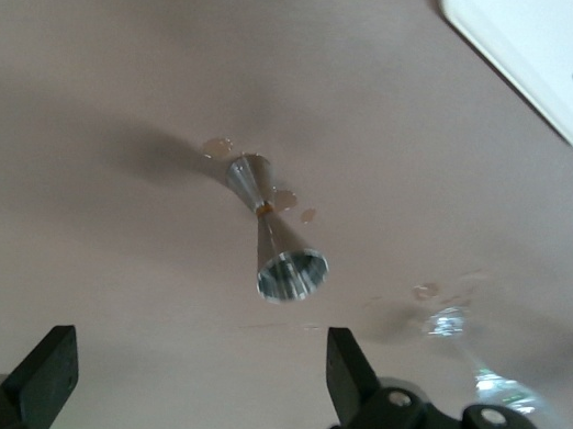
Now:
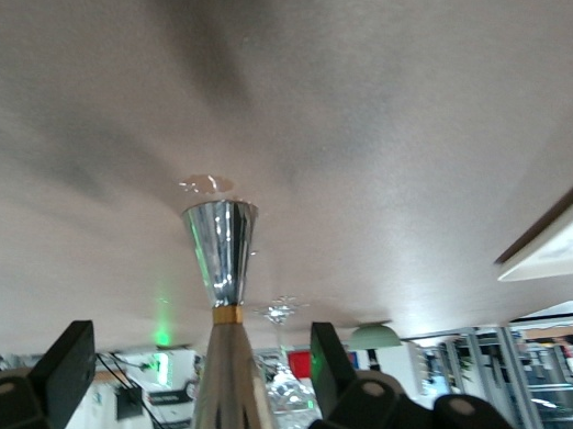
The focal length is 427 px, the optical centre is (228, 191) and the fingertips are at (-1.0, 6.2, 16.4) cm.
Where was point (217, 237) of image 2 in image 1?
[245, 178]
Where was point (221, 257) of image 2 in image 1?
[249, 184]
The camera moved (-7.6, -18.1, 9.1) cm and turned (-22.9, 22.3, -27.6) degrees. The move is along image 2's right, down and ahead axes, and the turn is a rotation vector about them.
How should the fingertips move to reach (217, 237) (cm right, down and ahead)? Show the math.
In image 1: (245, 178)
Lens distortion: small
Without the rotation = (245, 178) rotated by (22.9, -22.3, 27.6) degrees = (121, -39)
Shift in y = -39 − 237 = -276 px
Pixels from centre = -39 − 191 = -230 px
Depth = (focal length × move down − pixels from centre × move ahead) ÷ shift = (427 × (-18.1) − (-230) × 9.1) ÷ (-276) = (-7728.7 − (-2093)) ÷ (-276) = -5635.7 ÷ (-276) = 20.4 cm
Right of the camera = (x − centre x) × depth ÷ focal length = (217 − 228) × 20.4 ÷ 427 = -0.5 cm
Down from the camera = (y − centre y) × depth ÷ focal length = (237 − 191) × 20.4 ÷ 427 = 2.2 cm
From the fingertips = (right, down, depth) − fingertips = (-0.5, 2.2, 20.4) − (-1.0, 6.2, 16.4) = (0.5, -4.0, 4.0) cm
If I closed now, would that point be between the fingertips? no
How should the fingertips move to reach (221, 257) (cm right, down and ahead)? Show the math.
In image 1: (249, 184)
Lens distortion: small
Without the rotation = (249, 184) rotated by (22.9, -22.3, 27.6) degrees = (123, -30)
Shift in y = -30 − 257 = -287 px
Pixels from centre = -30 − 191 = -221 px
Depth = (focal length × move down − pixels from centre × move ahead) ÷ shift = (427 × (-18.1) − (-221) × 9.1) ÷ (-287) = (-7728.7 − (-2011.1)) ÷ (-287) = -5717.6 ÷ (-287) = 19.9 cm
Right of the camera = (x − centre x) × depth ÷ focal length = (221 − 228) × 19.9 ÷ 427 = -0.3 cm
Down from the camera = (y − centre y) × depth ÷ focal length = (257 − 191) × 19.9 ÷ 427 = 3.1 cm
From the fingertips = (right, down, depth) − fingertips = (-0.3, 3.1, 19.9) − (-1.0, 6.2, 16.4) = (0.7, -3.1, 3.5) cm
If I closed now, would that point be between the fingertips? no
